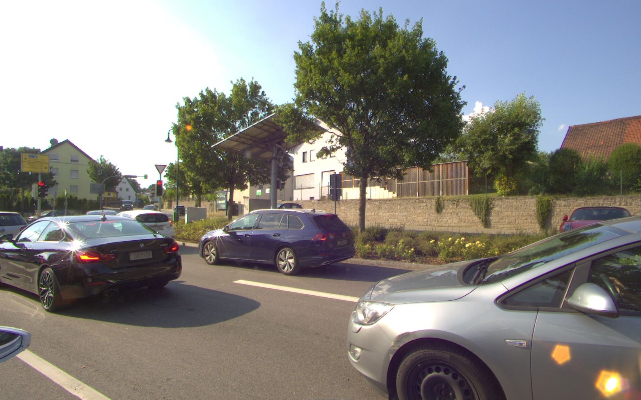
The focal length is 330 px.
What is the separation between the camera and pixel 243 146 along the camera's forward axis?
15.3 meters

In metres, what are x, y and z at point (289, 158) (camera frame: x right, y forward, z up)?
(-1.85, 19.49, 2.74)

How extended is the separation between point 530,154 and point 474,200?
5114 millimetres

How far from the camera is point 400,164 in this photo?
34.8 ft

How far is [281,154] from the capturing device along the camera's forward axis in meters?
17.4

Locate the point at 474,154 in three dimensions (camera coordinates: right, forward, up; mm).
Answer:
(10656, 22721, 3469)

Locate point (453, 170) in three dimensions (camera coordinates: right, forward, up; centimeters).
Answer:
(1012, 2502, 263)

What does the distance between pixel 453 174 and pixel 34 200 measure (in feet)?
177

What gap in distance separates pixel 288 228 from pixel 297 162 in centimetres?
3700

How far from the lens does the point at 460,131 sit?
9.66 metres

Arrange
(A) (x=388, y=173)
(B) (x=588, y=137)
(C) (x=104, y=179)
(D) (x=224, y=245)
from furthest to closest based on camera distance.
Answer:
(C) (x=104, y=179)
(B) (x=588, y=137)
(A) (x=388, y=173)
(D) (x=224, y=245)

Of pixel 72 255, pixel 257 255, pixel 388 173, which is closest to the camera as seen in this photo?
pixel 72 255

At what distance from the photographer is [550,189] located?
20407mm

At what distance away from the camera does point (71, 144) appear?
59.6 metres

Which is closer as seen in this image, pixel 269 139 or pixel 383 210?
pixel 269 139

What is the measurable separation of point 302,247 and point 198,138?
1178cm

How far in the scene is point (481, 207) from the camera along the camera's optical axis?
21104 mm

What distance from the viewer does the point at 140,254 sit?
516cm

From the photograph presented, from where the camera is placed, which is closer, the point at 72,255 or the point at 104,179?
the point at 72,255

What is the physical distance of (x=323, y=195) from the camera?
39.9 m

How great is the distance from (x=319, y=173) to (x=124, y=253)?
1419 inches

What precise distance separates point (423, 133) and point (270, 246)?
5.63 meters

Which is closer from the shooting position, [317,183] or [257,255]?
[257,255]
